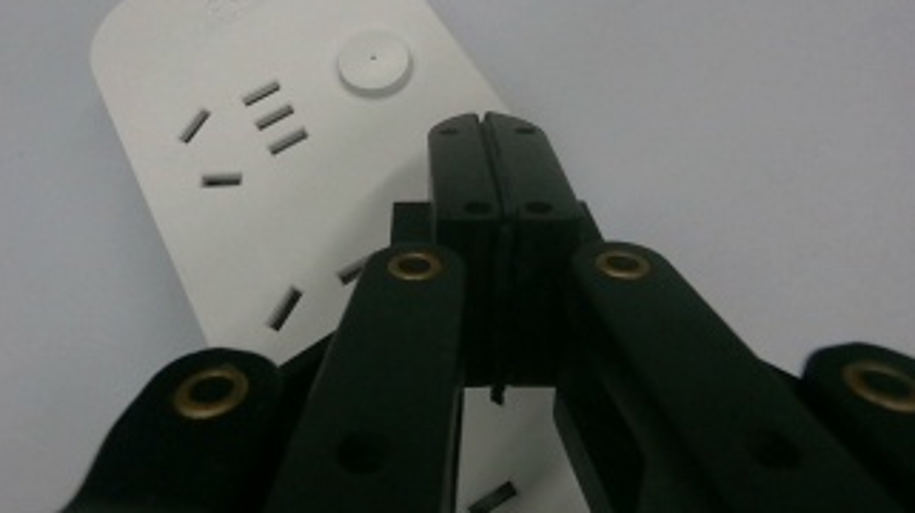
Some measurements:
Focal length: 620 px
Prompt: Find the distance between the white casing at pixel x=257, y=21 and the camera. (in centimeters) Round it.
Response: It's roughly 13 centimeters from the lens.

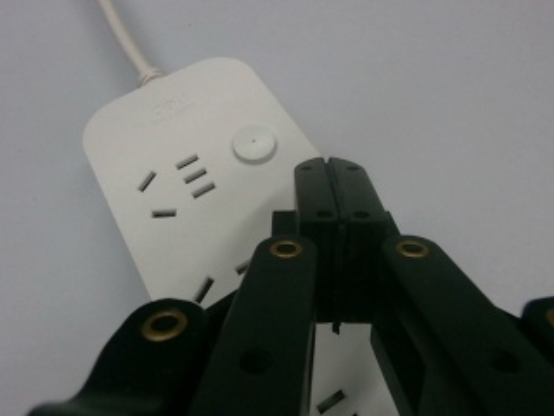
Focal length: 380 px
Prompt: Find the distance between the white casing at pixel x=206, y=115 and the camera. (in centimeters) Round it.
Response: It's roughly 13 centimeters from the lens.

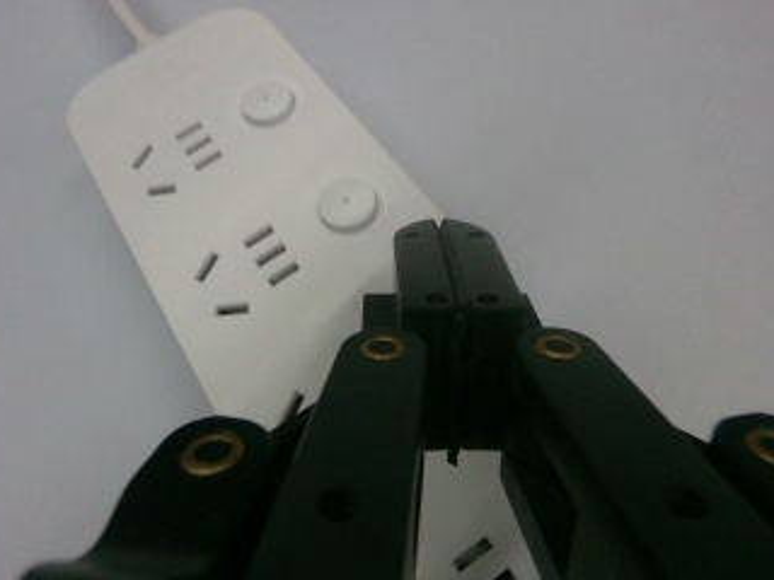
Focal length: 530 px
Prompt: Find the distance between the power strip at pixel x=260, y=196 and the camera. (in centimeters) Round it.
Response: It's roughly 13 centimeters from the lens.

